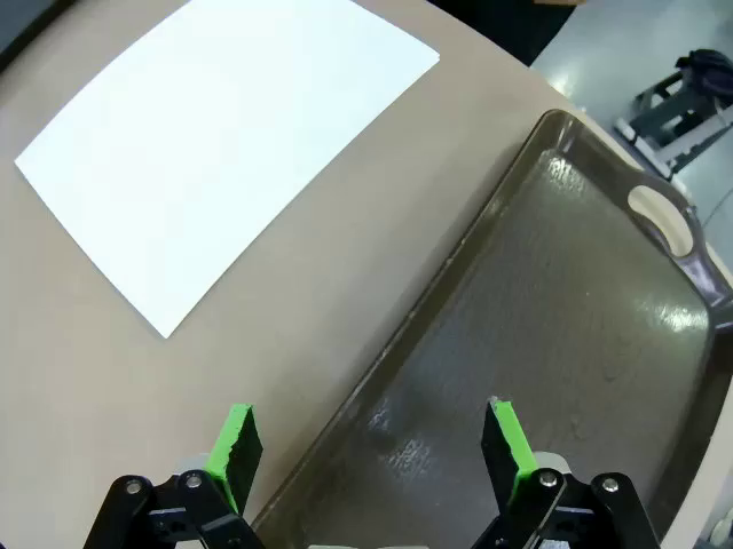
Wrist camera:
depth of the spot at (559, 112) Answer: 0.273 metres.
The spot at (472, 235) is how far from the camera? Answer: 0.245 metres.
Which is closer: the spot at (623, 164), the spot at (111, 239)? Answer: The spot at (111, 239).
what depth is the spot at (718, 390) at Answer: 0.265 metres.
